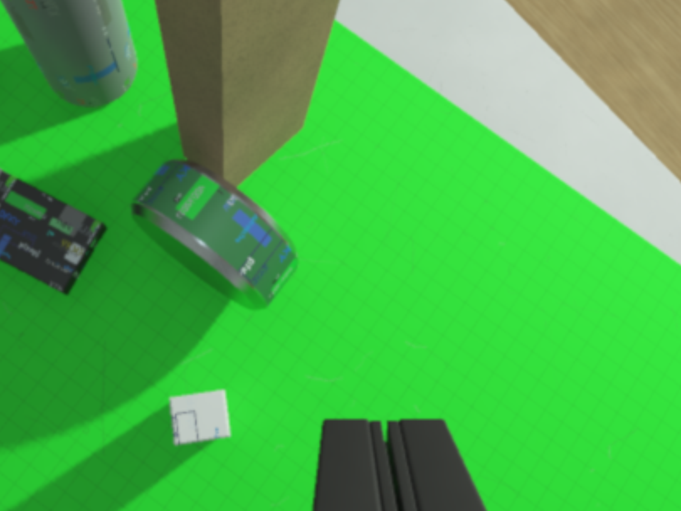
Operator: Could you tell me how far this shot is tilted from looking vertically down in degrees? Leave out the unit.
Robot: 15
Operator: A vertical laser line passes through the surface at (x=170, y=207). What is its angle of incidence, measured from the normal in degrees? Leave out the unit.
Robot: 26
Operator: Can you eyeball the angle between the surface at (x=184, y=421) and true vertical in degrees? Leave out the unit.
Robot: 90
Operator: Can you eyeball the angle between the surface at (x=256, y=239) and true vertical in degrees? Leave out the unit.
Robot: 60
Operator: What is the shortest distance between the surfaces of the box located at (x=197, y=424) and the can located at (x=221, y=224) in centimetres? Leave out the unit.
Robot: 4.2
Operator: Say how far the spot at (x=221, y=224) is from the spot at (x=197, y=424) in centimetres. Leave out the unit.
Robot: 9.3
